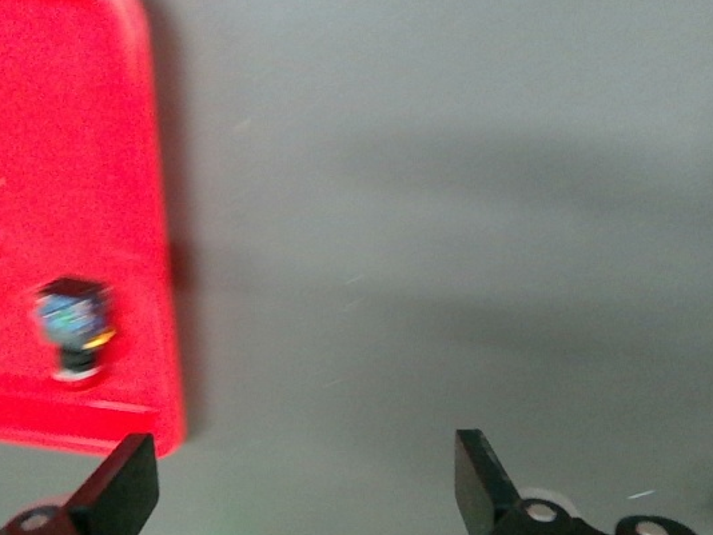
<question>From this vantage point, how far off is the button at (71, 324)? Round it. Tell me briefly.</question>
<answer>Around 33 centimeters.</answer>
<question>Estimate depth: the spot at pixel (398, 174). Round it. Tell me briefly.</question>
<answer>Somewhere near 30 centimeters.</answer>
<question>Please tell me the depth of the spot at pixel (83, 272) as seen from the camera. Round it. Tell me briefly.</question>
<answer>Close to 35 centimeters.</answer>
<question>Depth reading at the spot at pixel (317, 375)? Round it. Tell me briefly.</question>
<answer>Looks like 37 centimeters.</answer>
